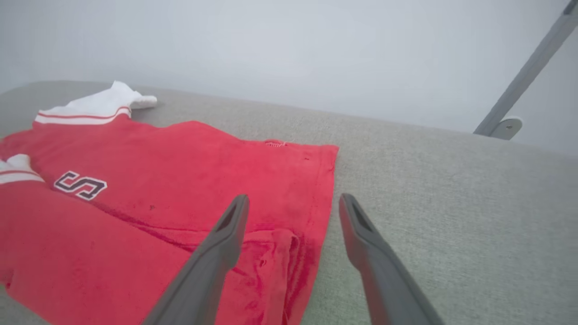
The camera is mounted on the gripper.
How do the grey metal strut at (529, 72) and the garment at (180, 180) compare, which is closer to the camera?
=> the garment
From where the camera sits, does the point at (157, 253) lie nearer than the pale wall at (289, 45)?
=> yep
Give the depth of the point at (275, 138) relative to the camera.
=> 0.289 metres
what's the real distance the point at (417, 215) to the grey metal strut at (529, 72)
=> 0.379 metres
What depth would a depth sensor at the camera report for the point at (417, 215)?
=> 0.210 metres
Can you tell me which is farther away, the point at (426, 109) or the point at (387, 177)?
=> the point at (426, 109)
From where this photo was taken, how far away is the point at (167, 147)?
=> 0.264 metres
